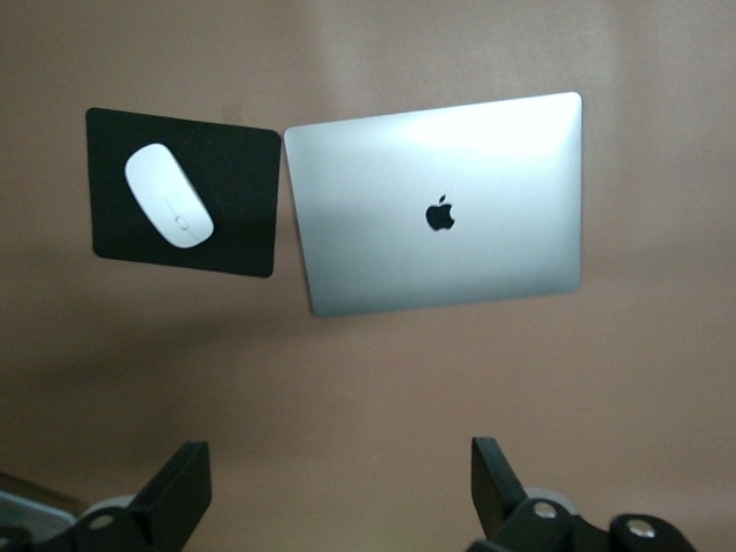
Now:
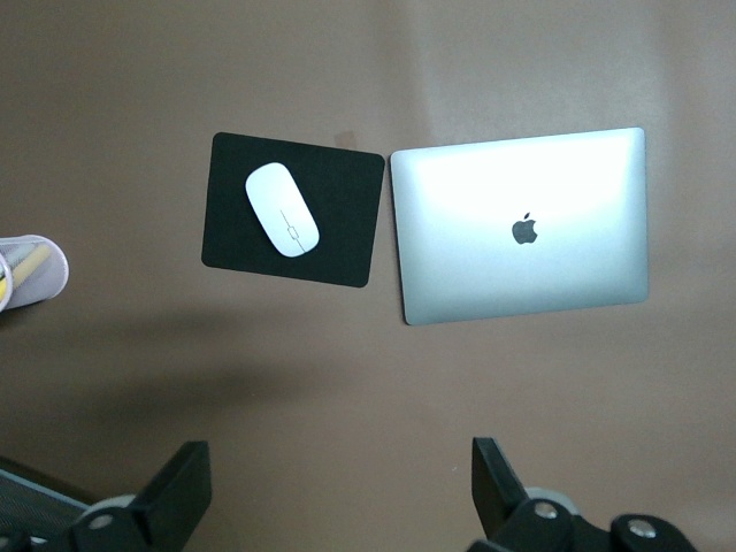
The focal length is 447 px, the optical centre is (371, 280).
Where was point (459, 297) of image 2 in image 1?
[370, 288]
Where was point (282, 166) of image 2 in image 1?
[164, 147]
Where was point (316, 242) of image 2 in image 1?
[211, 231]
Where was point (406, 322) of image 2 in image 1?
[314, 314]
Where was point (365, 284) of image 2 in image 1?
[268, 274]
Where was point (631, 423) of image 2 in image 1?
[559, 415]
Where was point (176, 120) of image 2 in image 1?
[41, 93]
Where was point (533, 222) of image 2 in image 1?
[449, 206]
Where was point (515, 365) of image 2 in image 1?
[435, 357]
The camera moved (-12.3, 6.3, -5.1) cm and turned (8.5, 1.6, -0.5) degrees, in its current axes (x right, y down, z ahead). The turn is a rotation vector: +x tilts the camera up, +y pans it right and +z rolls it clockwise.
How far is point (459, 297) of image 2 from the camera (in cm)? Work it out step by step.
Same point in image 1: (370, 288)
Lens distortion: small
With the camera's turn undone = (370, 288) rotated by (-8.5, -1.6, 0.5) degrees = (357, 355)
Shift in x = 357 - 459 = -102 px
Pixels from centre = 357 - 371 = -14 px
Depth = (focal length * move right - pixels from centre * move ahead) / shift = (447 * (-12.3) - (-14) * (-5.1)) / (-102) = (-5498.1 - 71.4) / (-102) = -5569.5 / (-102) = 54.6 cm
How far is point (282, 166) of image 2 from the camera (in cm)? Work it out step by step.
Same point in image 1: (164, 147)
Lens distortion: small
With the camera's turn undone = (164, 147) rotated by (-8.5, -1.6, 0.5) degrees = (157, 214)
Shift in x = 157 - 282 = -125 px
Pixels from centre = 157 - 371 = -214 px
Depth = (focal length * move right - pixels from centre * move ahead) / shift = (447 * (-12.3) - (-214) * (-5.1)) / (-125) = (-5498.1 - 1091.4) / (-125) = -6589.5 / (-125) = 52.7 cm
